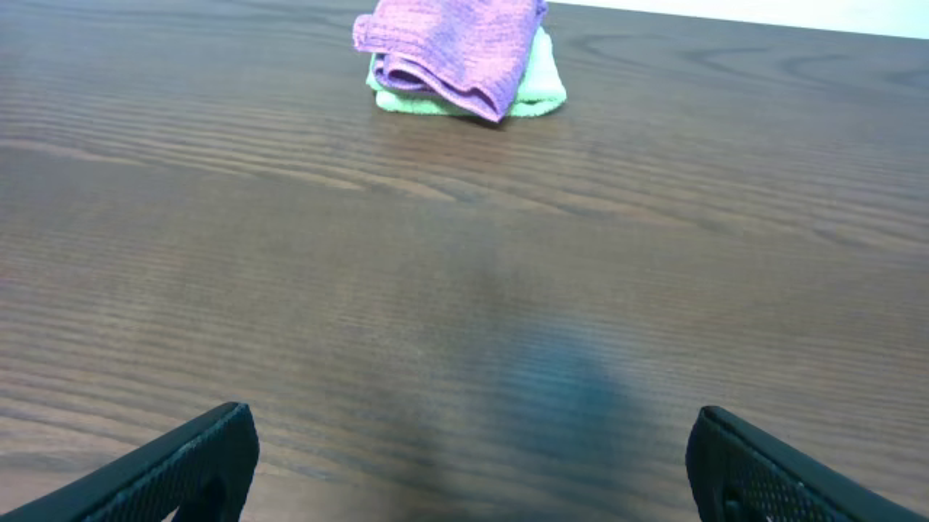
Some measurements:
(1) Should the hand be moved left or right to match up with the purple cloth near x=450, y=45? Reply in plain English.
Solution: Left for the purple cloth.
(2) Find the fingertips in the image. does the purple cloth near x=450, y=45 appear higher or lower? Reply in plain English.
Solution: The purple cloth near x=450, y=45 is higher in the image.
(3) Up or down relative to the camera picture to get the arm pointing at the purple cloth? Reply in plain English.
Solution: Go up.
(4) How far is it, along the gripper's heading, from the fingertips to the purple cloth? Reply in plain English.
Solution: That'd be 31.5cm.
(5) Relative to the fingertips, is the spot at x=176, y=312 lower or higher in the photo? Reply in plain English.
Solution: The spot at x=176, y=312 is higher in the photo.
